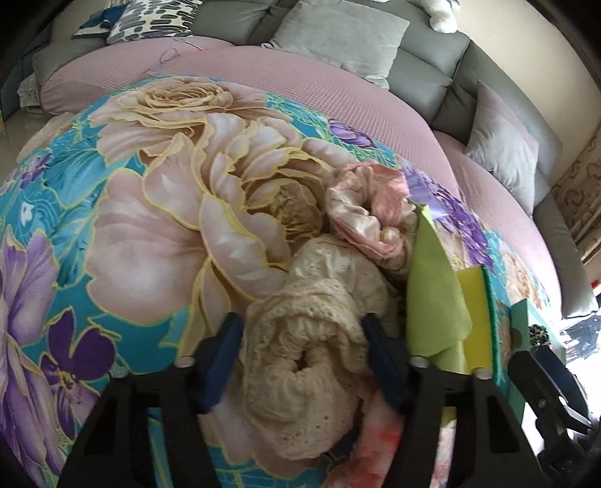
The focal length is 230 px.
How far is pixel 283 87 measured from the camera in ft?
0.99

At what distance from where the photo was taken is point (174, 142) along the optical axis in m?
0.15

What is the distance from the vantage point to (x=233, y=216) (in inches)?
5.68

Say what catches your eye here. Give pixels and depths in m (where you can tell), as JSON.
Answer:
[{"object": "flowered cloth", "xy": [143, 233], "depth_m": 0.117}, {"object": "cream lace scrunchie", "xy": [312, 338]}]

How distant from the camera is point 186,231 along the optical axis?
5.06 inches

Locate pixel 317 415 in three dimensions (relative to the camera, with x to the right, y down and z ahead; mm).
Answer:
(7, 59, 72)

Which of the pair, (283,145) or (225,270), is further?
(283,145)

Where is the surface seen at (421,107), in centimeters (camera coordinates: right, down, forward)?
(45.0, -55.5, 62.8)

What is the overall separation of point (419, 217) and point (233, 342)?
0.13 meters

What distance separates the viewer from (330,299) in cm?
9.6

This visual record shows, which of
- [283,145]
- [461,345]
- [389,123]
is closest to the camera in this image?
[461,345]

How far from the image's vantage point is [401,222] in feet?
0.42

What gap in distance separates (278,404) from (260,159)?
0.568ft

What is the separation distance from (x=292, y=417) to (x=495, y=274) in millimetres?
314

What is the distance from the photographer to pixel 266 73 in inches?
12.64

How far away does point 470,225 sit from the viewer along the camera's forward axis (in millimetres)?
263

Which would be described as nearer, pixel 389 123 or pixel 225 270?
pixel 225 270

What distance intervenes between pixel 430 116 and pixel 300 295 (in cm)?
92.6
